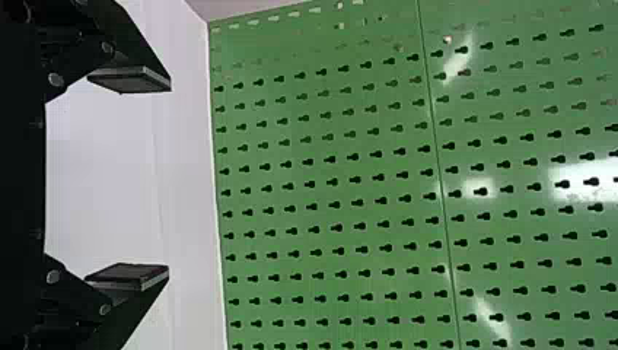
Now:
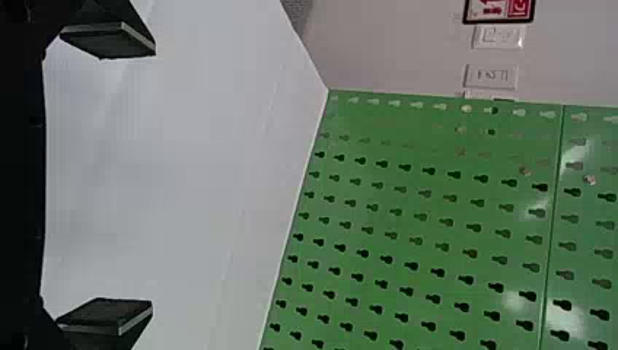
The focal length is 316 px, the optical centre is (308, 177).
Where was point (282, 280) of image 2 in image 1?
[222, 216]
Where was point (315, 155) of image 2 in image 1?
[215, 91]
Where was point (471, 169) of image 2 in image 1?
[356, 60]
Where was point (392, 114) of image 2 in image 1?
[274, 29]
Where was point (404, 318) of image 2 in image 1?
[337, 205]
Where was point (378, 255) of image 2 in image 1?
[299, 162]
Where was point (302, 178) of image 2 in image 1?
[209, 117]
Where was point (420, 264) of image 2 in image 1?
[337, 156]
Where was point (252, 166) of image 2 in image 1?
[148, 109]
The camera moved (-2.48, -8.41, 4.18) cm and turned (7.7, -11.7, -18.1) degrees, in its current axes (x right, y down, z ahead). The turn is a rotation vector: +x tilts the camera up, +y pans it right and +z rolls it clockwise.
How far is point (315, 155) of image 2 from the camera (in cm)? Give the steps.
Same point in image 1: (215, 91)
Lens distortion: small
Corrected for the turn = (215, 91) rotated by (-7.7, 11.7, 18.1) degrees = (305, 123)
Shift in y = 123 - 155 = -32 px
Pixels from centre = 123 - 177 = -54 px
Depth = (focal length * move down - pixels from centre * move ahead) / shift = (316 * (-8.41) - (-54) * 4.18) / (-32) = (-2657.56 - (-225.72)) / (-32) = -2431.84 / (-32) = 76.0 cm
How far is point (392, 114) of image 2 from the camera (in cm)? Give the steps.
Same point in image 1: (274, 29)
Lens distortion: small
Corrected for the turn = (274, 29) rotated by (-7.7, 11.7, 18.1) degrees = (377, 83)
Shift in y = 83 - 114 = -31 px
Pixels from centre = 83 - 177 = -94 px
Depth = (focal length * move down - pixels from centre * move ahead) / shift = (316 * (-8.41) - (-94) * 4.18) / (-31) = (-2657.56 - (-392.92)) / (-31) = -2264.64 / (-31) = 73.1 cm
